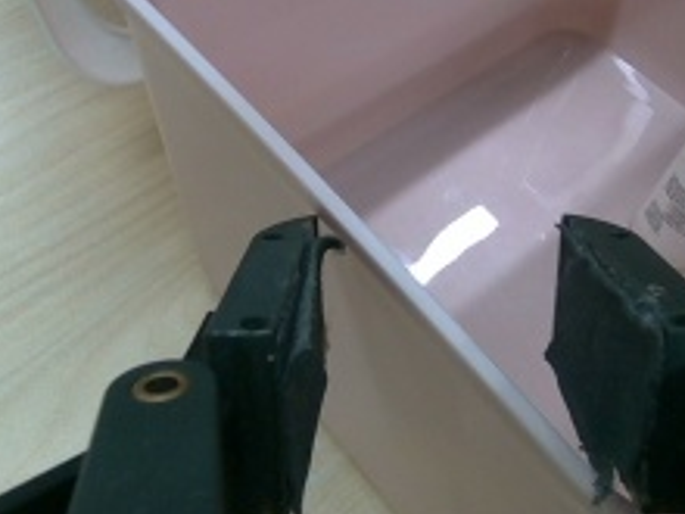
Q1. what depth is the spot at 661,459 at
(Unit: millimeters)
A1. ~68 millimeters

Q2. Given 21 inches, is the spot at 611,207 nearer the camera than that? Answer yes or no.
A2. yes

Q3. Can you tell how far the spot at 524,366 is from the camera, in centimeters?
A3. ~22.3 centimeters

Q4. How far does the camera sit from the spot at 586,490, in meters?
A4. ~0.075 meters

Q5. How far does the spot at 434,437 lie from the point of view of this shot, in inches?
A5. ~4.4 inches

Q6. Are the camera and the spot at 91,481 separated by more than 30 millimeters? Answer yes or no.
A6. yes

